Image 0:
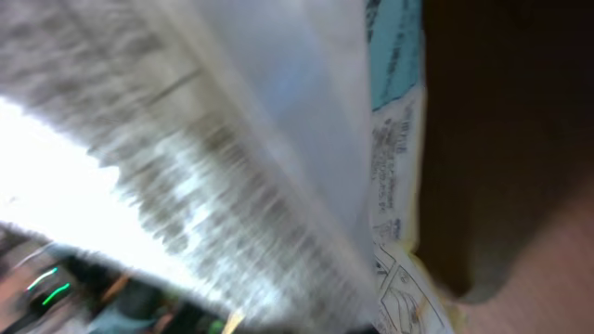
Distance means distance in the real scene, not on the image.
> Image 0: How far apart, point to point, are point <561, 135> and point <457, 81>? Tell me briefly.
Looks like 3.3cm.
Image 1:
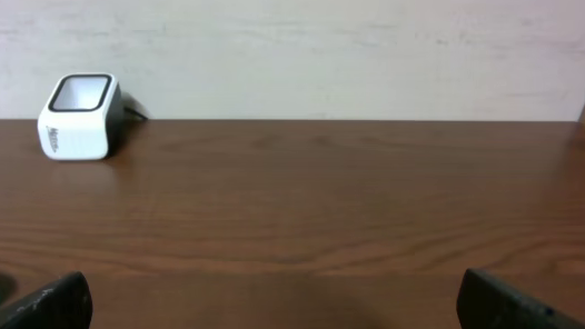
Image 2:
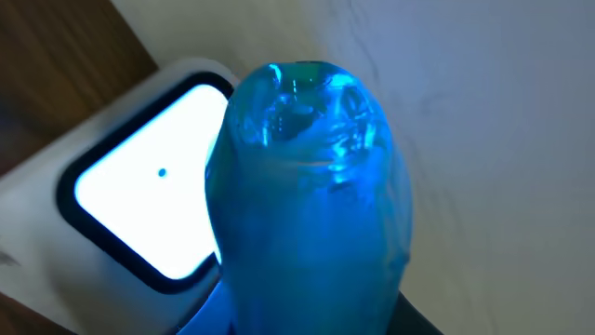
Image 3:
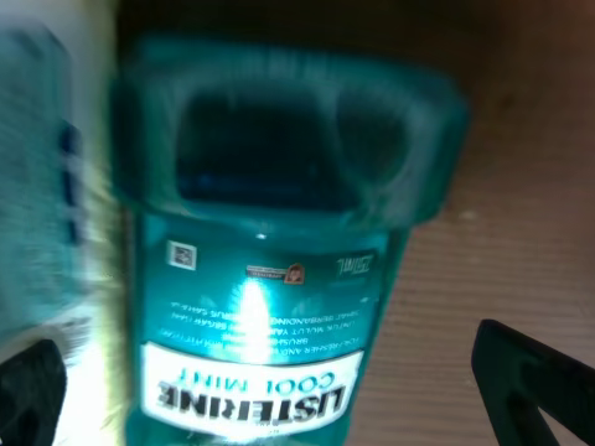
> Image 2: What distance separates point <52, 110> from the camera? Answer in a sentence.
The camera is 15.7cm from point <52, 110>.
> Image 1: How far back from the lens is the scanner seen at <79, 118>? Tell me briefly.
Approximately 44.3cm.
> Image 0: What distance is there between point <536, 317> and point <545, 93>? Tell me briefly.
Around 10.6cm.
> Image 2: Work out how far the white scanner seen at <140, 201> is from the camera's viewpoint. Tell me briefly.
Roughly 11.5cm.
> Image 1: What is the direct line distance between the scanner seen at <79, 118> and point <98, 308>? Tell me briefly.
roughly 27.1cm
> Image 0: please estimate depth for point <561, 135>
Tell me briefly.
Maybe 8.6cm.
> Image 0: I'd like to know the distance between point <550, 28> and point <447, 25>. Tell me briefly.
Somewhere around 2.3cm.
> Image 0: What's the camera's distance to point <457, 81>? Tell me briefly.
Somewhere near 9.0cm.
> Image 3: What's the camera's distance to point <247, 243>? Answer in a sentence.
Its depth is about 8.5cm.
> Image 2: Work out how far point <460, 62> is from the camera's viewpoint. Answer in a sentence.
That's 13.1cm.
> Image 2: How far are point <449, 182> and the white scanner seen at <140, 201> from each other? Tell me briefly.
About 15.7cm, straight-line.
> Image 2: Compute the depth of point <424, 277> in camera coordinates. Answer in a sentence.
It's 24.4cm away.
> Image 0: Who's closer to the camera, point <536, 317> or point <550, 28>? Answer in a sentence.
Point <550, 28> is closest.
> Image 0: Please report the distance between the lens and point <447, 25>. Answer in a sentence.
Its depth is about 8.4cm.
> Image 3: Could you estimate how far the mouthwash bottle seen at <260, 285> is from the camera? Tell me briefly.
Maybe 8.9cm.
